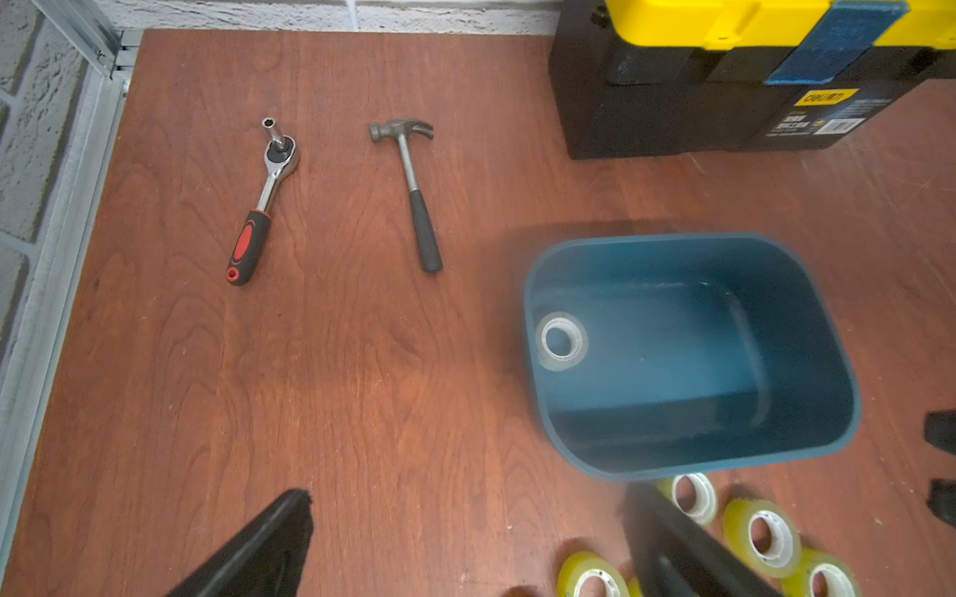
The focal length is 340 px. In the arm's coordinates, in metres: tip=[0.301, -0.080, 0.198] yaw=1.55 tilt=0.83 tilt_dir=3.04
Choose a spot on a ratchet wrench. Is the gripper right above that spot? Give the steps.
Ratchet wrench: at (280, 150)
Where the gripper would land: (451, 460)
Error right in the image: about -0.176 m
Error up in the image: about 0.268 m
Image right, in the arm's axes = (cos(yaw), sin(yaw)) = (cos(1.55), sin(1.55)) = (0.021, 1.000)
Image up, in the arm's axes = (-sin(yaw), cos(yaw)) = (-1.000, 0.021)
Move = error right * image right + error up * image up = -0.176 * (0.021, 1.000) + 0.268 * (-1.000, 0.021) = (-0.272, -0.170) m
Goal = tip + move = (0.301, -0.080) + (-0.272, -0.170) = (0.029, -0.250) m
Distance to move = sqrt((-0.272)^2 + (-0.170)^2) = 0.321 m
Lined up (within 0.02 m)? 0.321 >= 0.02, so no
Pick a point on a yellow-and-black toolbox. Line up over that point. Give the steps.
Yellow-and-black toolbox: at (675, 75)
Where the gripper would land: (451, 460)
Error right in the image: about 0.170 m
Error up in the image: about 0.269 m
Image right, in the arm's axes = (cos(yaw), sin(yaw)) = (cos(1.55), sin(1.55)) = (0.021, 1.000)
Image up, in the arm's axes = (-sin(yaw), cos(yaw)) = (-1.000, 0.021)
Move = error right * image right + error up * image up = 0.170 * (0.021, 1.000) + 0.269 * (-1.000, 0.021) = (-0.265, 0.176) m
Goal = tip + move = (0.301, -0.080) + (-0.265, 0.176) = (0.036, 0.096) m
Distance to move = sqrt((-0.265)^2 + 0.176^2) = 0.318 m
Lined up to begin with (within 0.02 m)? 0.318 >= 0.02, so no
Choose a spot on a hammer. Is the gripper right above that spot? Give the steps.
Hammer: at (403, 127)
Where the gripper would land: (451, 460)
Error right in the image: about -0.056 m
Error up in the image: about 0.306 m
Image right, in the arm's axes = (cos(yaw), sin(yaw)) = (cos(1.55), sin(1.55)) = (0.021, 1.000)
Image up, in the arm's axes = (-sin(yaw), cos(yaw)) = (-1.000, 0.021)
Move = error right * image right + error up * image up = -0.056 * (0.021, 1.000) + 0.306 * (-1.000, 0.021) = (-0.307, -0.050) m
Goal = tip + move = (0.301, -0.080) + (-0.307, -0.050) = (-0.006, -0.130) m
Distance to move = sqrt((-0.307)^2 + (-0.050)^2) = 0.311 m
Lined up (within 0.02 m)? 0.311 >= 0.02, so no
